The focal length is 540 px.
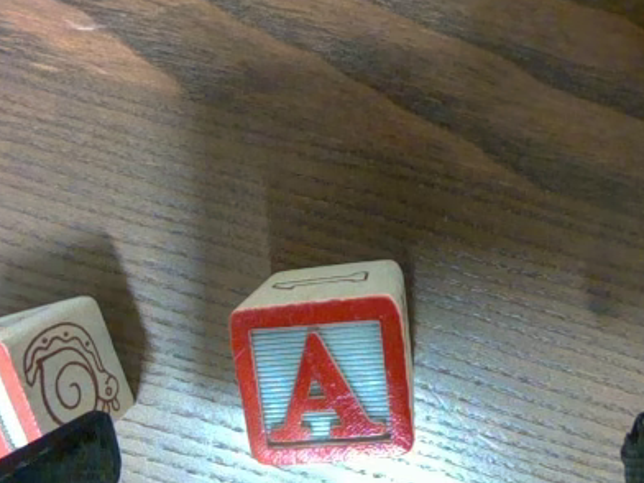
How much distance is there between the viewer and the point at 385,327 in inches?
3.51

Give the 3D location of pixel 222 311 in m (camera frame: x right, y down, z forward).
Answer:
(-0.023, 0.016, 0.127)

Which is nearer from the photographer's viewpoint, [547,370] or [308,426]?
[308,426]

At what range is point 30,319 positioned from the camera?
4.45 inches

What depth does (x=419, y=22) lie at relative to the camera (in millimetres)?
109

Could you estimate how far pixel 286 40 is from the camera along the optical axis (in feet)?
0.38

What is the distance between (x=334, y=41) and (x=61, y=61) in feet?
0.20

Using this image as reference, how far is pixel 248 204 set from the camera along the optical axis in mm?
121

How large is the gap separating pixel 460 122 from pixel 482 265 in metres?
0.03

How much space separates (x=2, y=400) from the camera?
0.10 meters

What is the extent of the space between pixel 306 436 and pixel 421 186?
0.06 m

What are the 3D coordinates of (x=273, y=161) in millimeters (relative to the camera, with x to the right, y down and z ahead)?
(-10, -17, 119)

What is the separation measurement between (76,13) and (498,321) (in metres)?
0.11

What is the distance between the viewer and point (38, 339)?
0.11 meters

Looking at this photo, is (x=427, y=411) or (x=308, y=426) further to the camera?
(x=427, y=411)

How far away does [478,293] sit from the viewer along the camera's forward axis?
0.12 metres

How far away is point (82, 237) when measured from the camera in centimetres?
12.9

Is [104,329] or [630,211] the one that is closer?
[630,211]

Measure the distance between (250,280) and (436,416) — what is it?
0.176 feet

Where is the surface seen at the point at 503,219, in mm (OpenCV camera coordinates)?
(39, -5, 113)

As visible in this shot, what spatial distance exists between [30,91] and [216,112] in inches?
1.68
